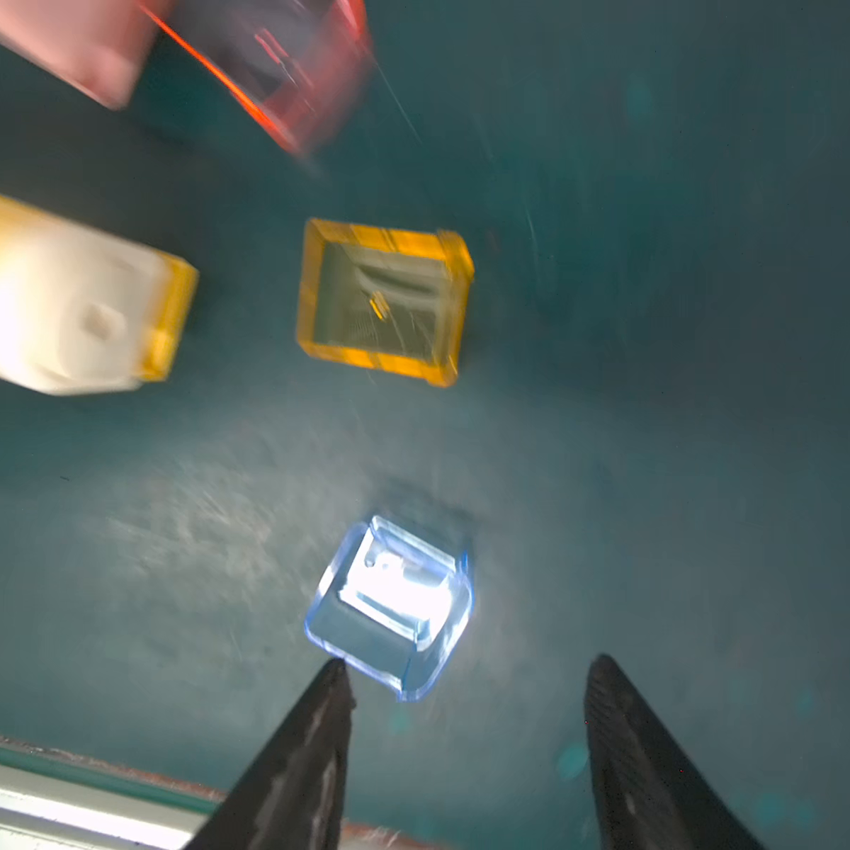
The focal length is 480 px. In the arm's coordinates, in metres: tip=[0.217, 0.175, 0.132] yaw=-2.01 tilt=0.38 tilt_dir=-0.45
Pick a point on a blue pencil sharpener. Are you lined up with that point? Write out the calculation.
Blue pencil sharpener: at (391, 609)
Going straight down, the gripper lands at: (460, 510)
Gap right in the image ~ -0.032 m
Gap up in the image ~ -0.045 m
Image right, in the arm's axes = (cos(yaw), sin(yaw)) = (cos(-2.01), sin(-2.01)) = (-0.425, -0.905)
Image up, in the arm's axes = (-sin(yaw), cos(yaw)) = (0.905, -0.425)
Move = gap right * image right + gap up * image up = -0.032 * (-0.425, -0.905) + (-0.045) * (0.905, -0.425) = (-0.027, 0.048) m
Target = tip + move = (0.217, 0.175) + (-0.027, 0.048) = (0.190, 0.223) m
Length of the move = sqrt((-0.027)**2 + 0.048**2) = 0.055 m
Lined up (within 0.02 m)? 0.055 >= 0.02, so no
